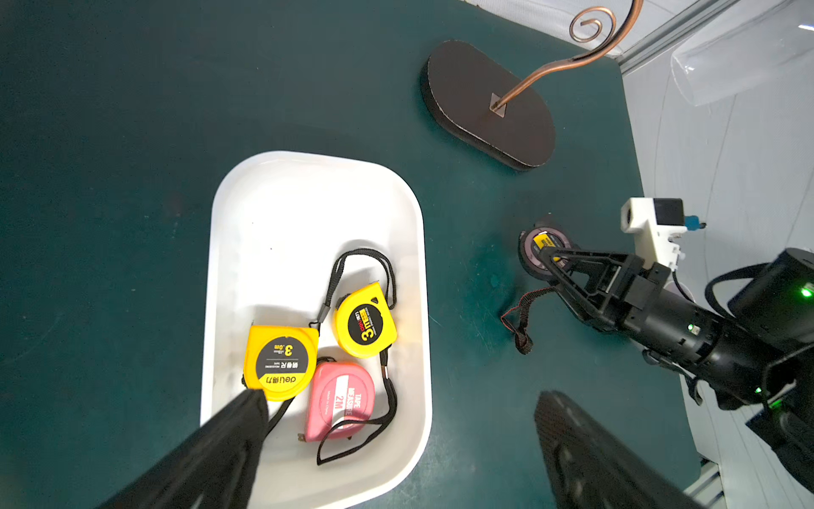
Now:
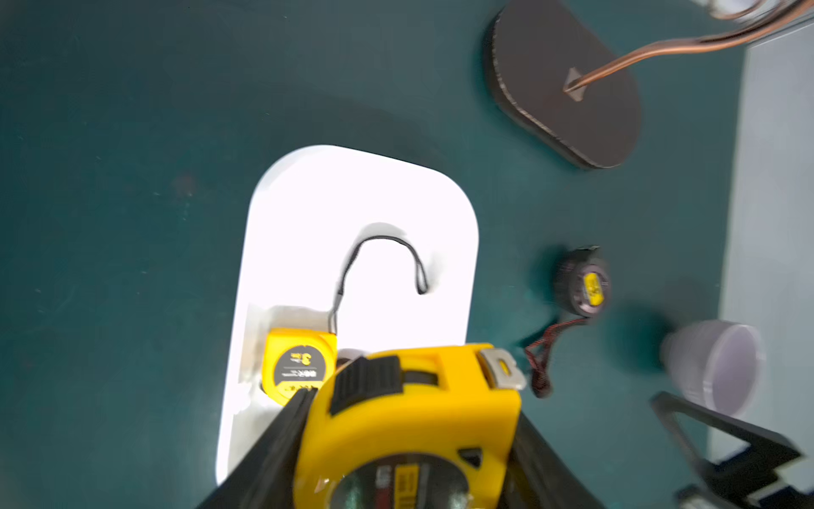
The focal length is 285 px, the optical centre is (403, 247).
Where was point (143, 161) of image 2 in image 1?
[133, 188]
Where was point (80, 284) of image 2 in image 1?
[68, 305]
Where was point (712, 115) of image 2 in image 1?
[610, 124]
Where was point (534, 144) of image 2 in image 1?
[474, 154]
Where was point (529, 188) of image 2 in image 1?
[476, 189]
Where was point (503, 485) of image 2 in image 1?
moved
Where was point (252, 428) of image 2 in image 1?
hidden
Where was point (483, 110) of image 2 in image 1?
[428, 129]
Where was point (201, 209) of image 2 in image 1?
[187, 226]
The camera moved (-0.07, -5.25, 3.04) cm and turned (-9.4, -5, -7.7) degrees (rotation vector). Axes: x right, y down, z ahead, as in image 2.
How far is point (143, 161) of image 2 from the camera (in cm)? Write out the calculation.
Match in image 1: (133, 188)
Lens distortion: small
With the camera's turn undone = (133, 188) rotated by (9.4, 5, 7.7) degrees = (176, 109)
Disparity in y = 109 - 161 = -52 px
Pixels from centre = 109 - 247 = -138 px
Depth = (focal length * move down - pixels from centre * move ahead) / disparity = (285 * (-5.25) - (-138) * 3.04) / (-52) = (-1496.25 - (-419.52)) / (-52) = -1076.73 / (-52) = 20.7 cm
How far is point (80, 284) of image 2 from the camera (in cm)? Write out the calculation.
Match in image 1: (68, 305)
Lens distortion: small
With the camera's turn undone = (68, 305) rotated by (9.4, 5, 7.7) degrees = (122, 215)
Disparity in y = 215 - 284 = -69 px
Pixels from centre = 215 - 247 = -32 px
Depth = (focal length * move down - pixels from centre * move ahead) / disparity = (285 * (-5.25) - (-32) * 3.04) / (-69) = (-1496.25 - (-97.28)) / (-69) = -1398.97 / (-69) = 20.3 cm
